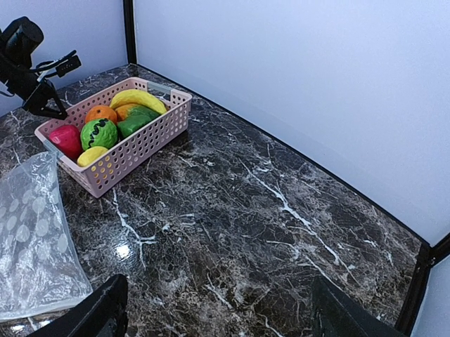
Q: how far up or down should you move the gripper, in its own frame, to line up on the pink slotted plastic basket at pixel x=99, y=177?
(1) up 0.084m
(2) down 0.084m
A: (2)
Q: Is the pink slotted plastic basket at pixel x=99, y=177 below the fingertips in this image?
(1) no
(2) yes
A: (1)
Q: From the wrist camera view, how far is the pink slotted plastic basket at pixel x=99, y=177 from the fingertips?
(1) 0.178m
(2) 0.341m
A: (2)
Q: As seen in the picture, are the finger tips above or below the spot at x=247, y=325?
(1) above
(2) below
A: (1)
